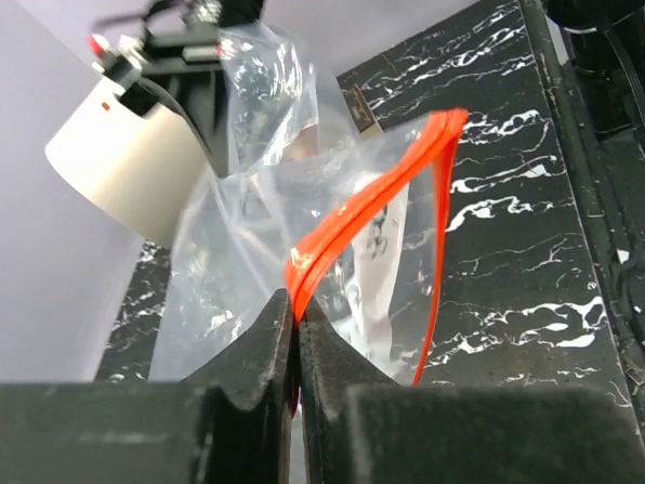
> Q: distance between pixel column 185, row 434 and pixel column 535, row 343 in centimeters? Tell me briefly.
Measured in 3D, the distance from pixel column 185, row 434 to pixel column 535, row 343 is 38.3 centimeters.
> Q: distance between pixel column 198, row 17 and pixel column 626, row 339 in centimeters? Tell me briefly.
Measured in 3D, the distance from pixel column 198, row 17 to pixel column 626, row 339 is 39.3 centimeters.
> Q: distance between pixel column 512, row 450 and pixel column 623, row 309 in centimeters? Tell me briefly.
Measured in 3D, the distance from pixel column 512, row 450 to pixel column 623, row 309 is 38.3 centimeters.
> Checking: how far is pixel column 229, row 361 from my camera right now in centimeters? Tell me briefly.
Relative to the camera, pixel column 229, row 361 sits at a depth of 9.1 centimeters.
